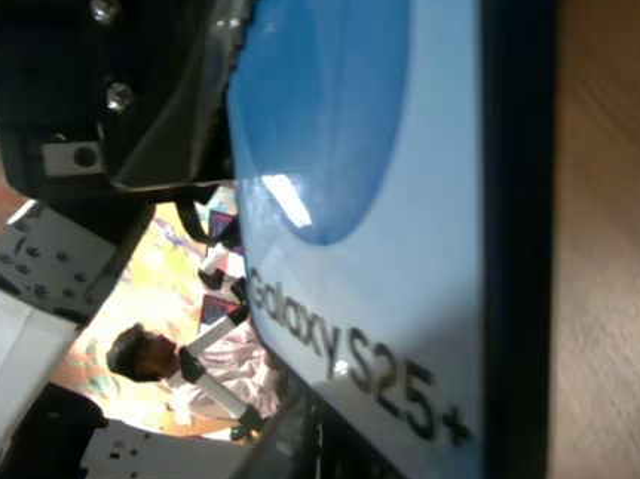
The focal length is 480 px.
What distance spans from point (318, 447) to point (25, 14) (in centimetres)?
12.9

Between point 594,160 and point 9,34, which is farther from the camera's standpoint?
point 594,160

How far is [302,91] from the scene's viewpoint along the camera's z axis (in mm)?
63

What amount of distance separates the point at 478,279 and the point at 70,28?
13.4cm

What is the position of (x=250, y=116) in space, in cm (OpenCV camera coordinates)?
(-1.2, -2.1, 8.4)

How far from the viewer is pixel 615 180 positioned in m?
0.37

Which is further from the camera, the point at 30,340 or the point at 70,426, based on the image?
the point at 70,426

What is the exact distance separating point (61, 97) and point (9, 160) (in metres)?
0.02

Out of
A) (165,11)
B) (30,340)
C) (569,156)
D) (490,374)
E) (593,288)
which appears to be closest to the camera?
(490,374)

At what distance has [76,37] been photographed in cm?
13.0

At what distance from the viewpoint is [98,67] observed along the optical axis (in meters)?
0.12

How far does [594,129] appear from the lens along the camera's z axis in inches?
16.18

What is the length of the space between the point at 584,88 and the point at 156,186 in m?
0.45

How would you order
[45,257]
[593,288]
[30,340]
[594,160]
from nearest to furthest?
[45,257] < [30,340] < [593,288] < [594,160]

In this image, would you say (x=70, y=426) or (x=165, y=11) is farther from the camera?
(x=70, y=426)

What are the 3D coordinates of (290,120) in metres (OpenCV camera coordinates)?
(-0.004, -0.017, 0.068)

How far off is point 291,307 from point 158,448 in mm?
387

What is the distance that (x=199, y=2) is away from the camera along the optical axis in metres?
0.08

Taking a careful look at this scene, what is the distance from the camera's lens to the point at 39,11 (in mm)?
126

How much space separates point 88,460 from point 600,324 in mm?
411

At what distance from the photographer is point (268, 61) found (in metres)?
0.07

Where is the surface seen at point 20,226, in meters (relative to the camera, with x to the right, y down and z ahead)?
(-0.144, -0.006, 0.237)

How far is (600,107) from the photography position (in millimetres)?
408
